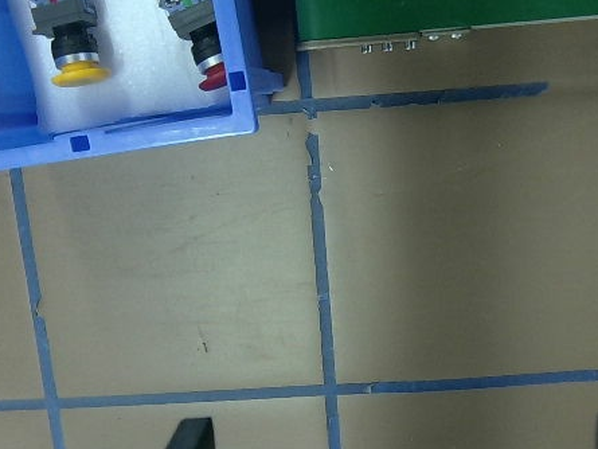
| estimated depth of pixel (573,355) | 0.502 m. |
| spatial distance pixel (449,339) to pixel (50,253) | 0.335 m. |
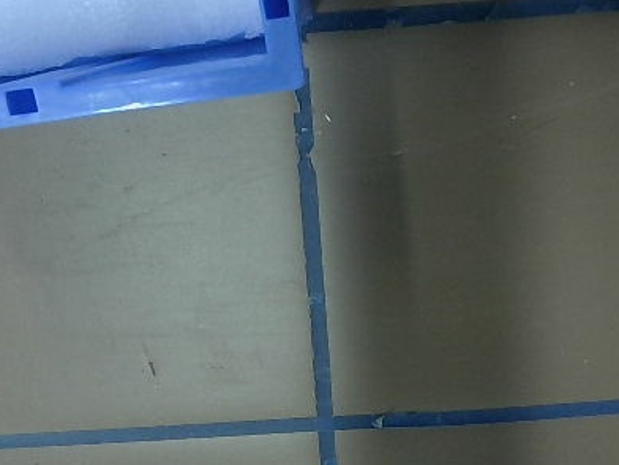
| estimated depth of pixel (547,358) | 0.435 m. |
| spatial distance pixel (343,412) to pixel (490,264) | 0.128 m. |
